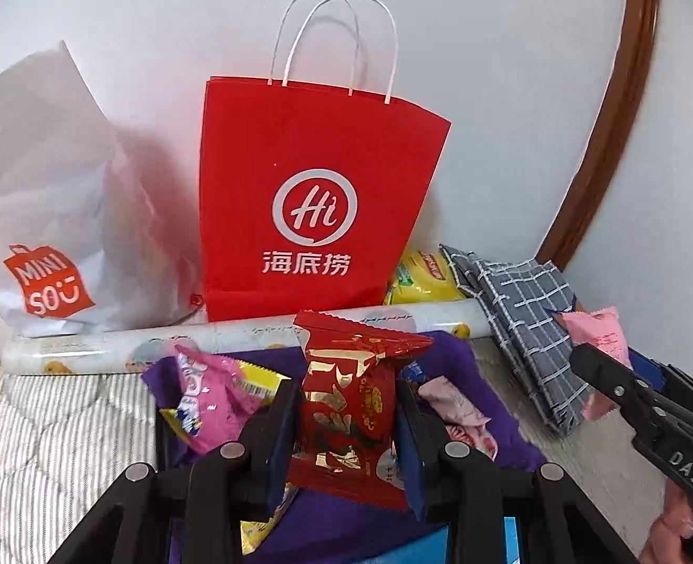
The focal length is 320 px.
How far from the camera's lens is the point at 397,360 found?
0.358 feet

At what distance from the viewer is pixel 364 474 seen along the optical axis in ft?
0.31

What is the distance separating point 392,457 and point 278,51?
377 millimetres

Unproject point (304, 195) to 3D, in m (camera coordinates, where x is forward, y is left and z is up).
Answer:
(0.300, 0.040, 0.082)

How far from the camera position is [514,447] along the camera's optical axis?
26.3 centimetres

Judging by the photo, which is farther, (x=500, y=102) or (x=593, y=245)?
(x=593, y=245)

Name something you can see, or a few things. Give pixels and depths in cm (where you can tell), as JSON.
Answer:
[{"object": "white plastic bag", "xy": [44, 204]}, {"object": "red paper bag", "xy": [318, 204], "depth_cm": 30.9}, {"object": "purple cloth", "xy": [339, 531], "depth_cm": 20.0}, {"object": "striped bed cover", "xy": [50, 446]}, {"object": "red packet", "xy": [349, 404], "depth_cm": 9.7}]

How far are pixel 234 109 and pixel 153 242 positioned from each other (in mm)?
158

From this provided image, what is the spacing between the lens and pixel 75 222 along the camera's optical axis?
0.19 metres

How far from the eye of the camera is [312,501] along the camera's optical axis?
217 mm

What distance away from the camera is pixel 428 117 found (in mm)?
271

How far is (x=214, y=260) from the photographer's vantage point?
1.030 feet

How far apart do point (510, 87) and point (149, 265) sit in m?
0.54

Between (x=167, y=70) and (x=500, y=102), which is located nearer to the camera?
(x=167, y=70)

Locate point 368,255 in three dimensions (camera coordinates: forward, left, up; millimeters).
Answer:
(364, -25, 29)

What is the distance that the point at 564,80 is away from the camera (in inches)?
15.04

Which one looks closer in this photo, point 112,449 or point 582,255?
point 112,449

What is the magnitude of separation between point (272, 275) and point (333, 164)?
13.8 centimetres
